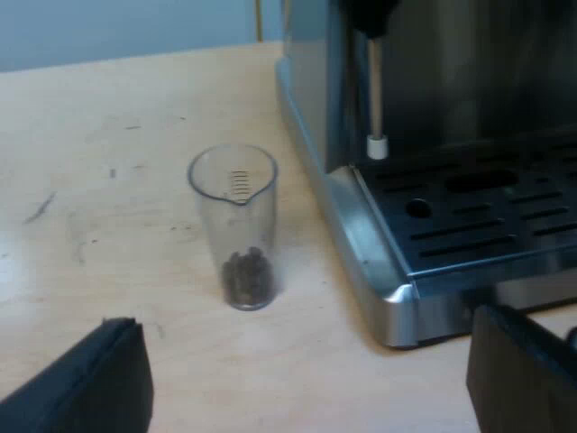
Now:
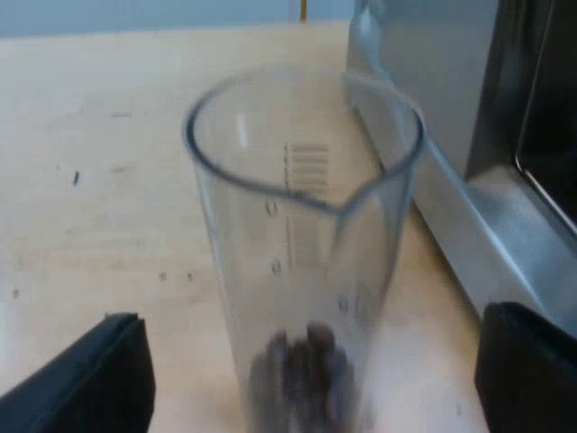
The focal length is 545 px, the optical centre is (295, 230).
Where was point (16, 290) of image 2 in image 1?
[94, 240]
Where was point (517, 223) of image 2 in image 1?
[345, 194]
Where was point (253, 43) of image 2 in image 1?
[218, 64]
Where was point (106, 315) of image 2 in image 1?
[145, 250]
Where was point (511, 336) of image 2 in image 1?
on the gripper
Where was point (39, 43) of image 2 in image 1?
[66, 71]
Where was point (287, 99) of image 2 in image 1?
[241, 111]
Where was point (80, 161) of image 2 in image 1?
[114, 161]
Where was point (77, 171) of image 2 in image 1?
[112, 169]
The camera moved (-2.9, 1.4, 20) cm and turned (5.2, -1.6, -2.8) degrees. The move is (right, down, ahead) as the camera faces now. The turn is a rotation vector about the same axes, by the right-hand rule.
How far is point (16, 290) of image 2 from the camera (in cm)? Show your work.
In image 1: (94, 240)
Lens distortion: small
Corrected for the turn = (94, 240) rotated by (-5.2, 1.6, 2.8) degrees = (109, 280)
Parallax in x = 109 - 16 = 93 px
Pixels from centre = 109 - 295 = -186 px
Depth = (focal length * move right - pixels from centre * move ahead) / parallax = (545 * (-2.9) - (-186) * 20) / 93 = (-1580.5 - (-3720)) / 93 = 2139.5 / 93 = 23.0 cm
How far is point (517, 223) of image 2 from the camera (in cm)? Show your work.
In image 1: (345, 194)
Lens distortion: small
Corrected for the turn = (345, 194) rotated by (-5.2, 1.6, 2.8) degrees = (361, 246)
Parallax in x = 361 - 517 = -156 px
Pixels from centre = 361 - 295 = 66 px
Depth = (focal length * move right - pixels from centre * move ahead) / parallax = (545 * (-2.9) - 66 * 20) / (-156) = (-1580.5 - 1320) / (-156) = -2900.5 / (-156) = 18.6 cm
